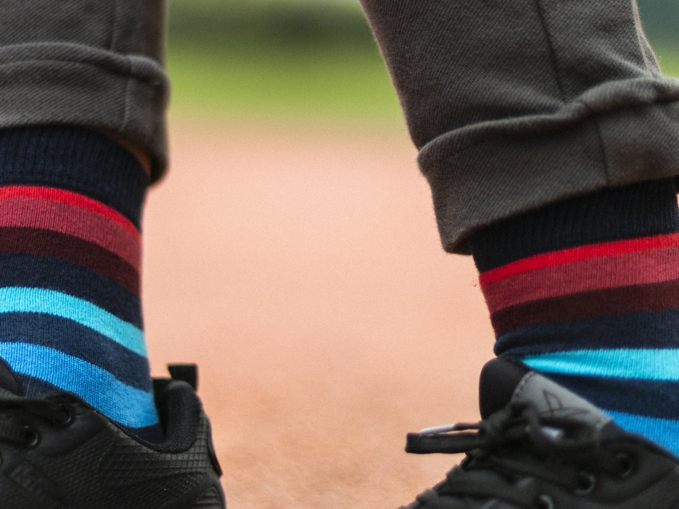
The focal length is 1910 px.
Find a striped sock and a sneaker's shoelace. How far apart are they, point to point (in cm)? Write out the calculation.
Striped sock: at (53, 261), depth ~ 91.7 cm
Sneaker's shoelace: at (485, 487), depth ~ 80.2 cm
Difference across the image ~ 21.3 cm
Depth difference = 91.7 - 80.2 = 11.5 cm
Distance = sqrt(difference across the image**2 + depth difference**2) = sqrt(21.3**2 + 11.5**2) = 24.2 cm
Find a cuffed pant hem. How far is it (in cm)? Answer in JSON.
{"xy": [563, 154], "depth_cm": 80.1}
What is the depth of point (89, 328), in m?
0.92
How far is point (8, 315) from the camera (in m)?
0.90
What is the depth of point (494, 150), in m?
0.81
